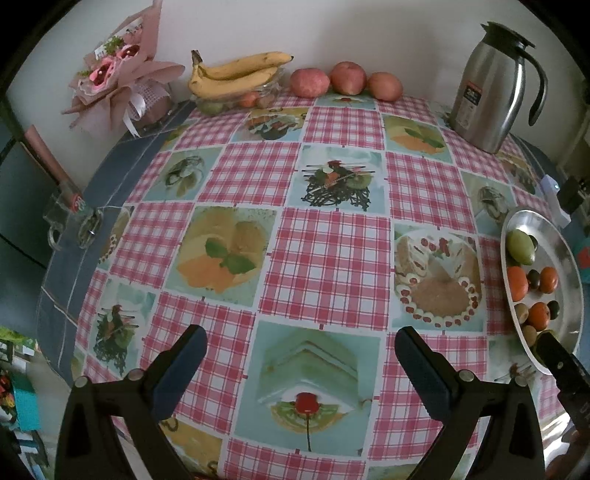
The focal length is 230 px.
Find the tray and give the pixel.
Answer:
(567, 259)

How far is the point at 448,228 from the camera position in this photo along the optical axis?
0.757 feet

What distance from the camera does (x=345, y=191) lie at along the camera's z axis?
26.4cm

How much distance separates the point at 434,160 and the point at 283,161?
0.232 m

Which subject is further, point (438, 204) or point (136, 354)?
point (438, 204)

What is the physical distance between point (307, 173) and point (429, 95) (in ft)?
1.344

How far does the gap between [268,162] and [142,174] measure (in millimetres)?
257

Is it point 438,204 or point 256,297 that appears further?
point 438,204

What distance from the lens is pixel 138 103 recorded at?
0.302 metres

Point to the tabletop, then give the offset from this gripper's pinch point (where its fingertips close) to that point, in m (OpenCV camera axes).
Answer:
[328, 259], offset (0.031, -0.036, 0.099)

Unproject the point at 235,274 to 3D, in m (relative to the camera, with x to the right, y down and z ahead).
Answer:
(-0.067, 0.016, 0.231)

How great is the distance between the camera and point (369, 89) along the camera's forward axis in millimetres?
356

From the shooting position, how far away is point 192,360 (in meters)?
0.085

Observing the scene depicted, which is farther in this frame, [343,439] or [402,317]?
[402,317]

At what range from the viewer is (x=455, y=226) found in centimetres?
23.1

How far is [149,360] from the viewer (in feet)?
0.634

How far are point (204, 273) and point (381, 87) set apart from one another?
0.460 m

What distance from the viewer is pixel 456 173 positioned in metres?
0.267

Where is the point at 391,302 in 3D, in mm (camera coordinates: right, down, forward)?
(90, 41, 204)
